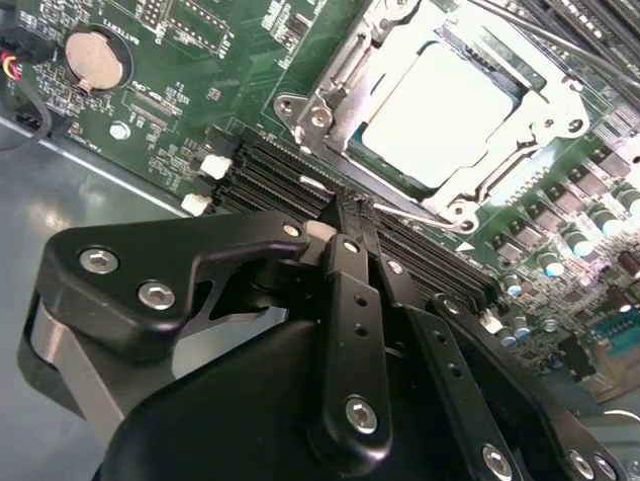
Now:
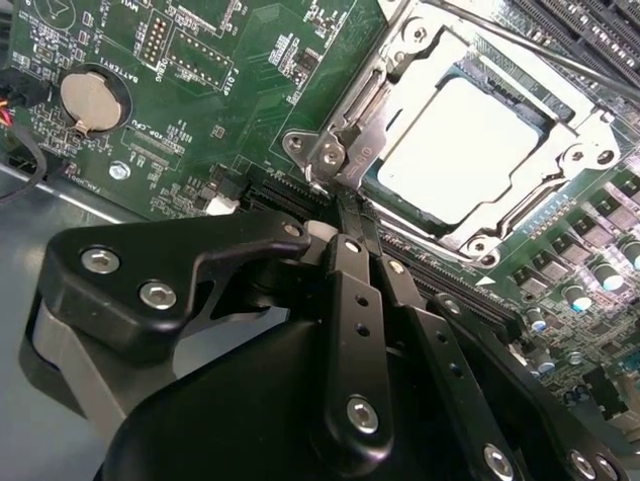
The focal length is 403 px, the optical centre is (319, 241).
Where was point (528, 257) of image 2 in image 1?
[505, 224]
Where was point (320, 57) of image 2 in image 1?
[309, 23]
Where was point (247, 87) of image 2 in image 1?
[241, 51]
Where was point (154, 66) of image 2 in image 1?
[154, 28]
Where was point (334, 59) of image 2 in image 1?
[322, 25]
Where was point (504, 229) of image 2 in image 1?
[481, 195]
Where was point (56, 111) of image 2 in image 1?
[60, 71]
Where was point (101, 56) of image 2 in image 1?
[104, 17]
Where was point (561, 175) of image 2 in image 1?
[535, 142]
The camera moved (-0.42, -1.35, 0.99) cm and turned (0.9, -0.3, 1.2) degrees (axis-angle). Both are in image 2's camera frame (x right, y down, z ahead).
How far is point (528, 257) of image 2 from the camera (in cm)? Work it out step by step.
In image 1: (505, 224)
Lens distortion: small
Corrected for the turn = (505, 224) rotated by (-0.9, 0.3, -1.2) degrees = (507, 226)
Disparity in y = 226 - 257 = -31 px
Pixels from centre = 226 - 241 = -15 px
Depth = (focal length · move down - pixels from centre · move ahead) / disparity = (403 · (-1.35) - (-15) · 0.99) / (-31) = (-544.05 - (-14.85)) / (-31) = -529.2 / (-31) = 17.1 cm
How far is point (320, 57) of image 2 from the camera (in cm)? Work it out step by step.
In image 1: (309, 23)
Lens distortion: small
Corrected for the turn = (309, 23) rotated by (-0.9, 0.3, -1.2) degrees = (307, 31)
Disparity in y = 31 - 57 = -26 px
Pixels from centre = 31 - 241 = -210 px
Depth = (focal length · move down - pixels from centre · move ahead) / disparity = (403 · (-1.35) - (-210) · 0.99) / (-26) = (-544.05 - (-207.9)) / (-26) = -336.15 / (-26) = 12.9 cm
